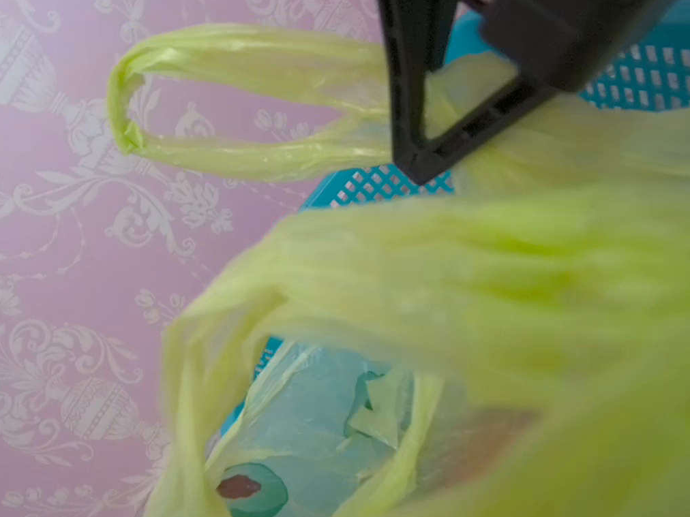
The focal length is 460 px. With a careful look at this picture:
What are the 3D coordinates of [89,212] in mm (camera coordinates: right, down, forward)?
(-301, -49, 520)

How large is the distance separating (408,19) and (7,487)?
0.687 metres

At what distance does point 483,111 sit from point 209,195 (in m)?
0.500

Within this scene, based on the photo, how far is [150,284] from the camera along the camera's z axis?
1.860 feet

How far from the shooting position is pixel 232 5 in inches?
21.78

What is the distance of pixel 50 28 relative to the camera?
18.58 inches

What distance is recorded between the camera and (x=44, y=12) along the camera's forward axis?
0.467m

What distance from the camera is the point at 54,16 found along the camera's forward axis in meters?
0.472

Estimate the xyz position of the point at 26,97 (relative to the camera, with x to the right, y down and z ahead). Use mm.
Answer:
(-339, -158, 473)

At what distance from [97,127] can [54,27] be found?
0.098m

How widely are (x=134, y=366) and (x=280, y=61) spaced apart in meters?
0.535

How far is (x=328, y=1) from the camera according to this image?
0.606 metres

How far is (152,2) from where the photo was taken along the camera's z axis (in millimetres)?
512

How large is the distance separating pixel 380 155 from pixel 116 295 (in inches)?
19.51

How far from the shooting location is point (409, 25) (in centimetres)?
12.9

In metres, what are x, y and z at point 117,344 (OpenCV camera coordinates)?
(-0.294, 0.104, 0.563)

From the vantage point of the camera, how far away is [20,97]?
1.542 feet

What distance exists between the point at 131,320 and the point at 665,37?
565mm
